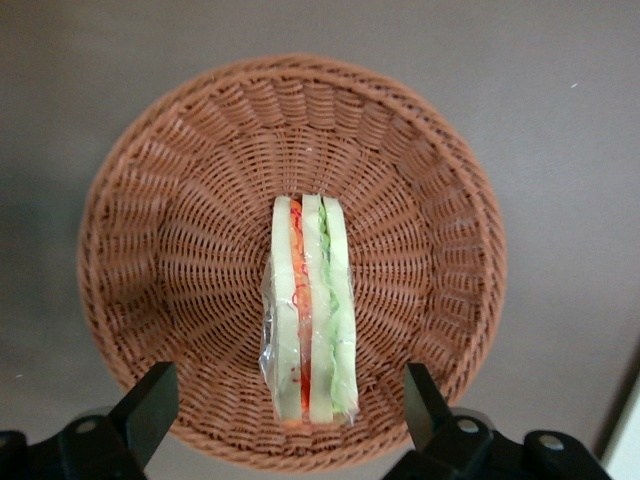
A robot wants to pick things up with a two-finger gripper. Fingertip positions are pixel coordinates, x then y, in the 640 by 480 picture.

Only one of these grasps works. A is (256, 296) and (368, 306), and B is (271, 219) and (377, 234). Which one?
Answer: A

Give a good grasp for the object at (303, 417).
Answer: [[252, 299], [370, 302]]

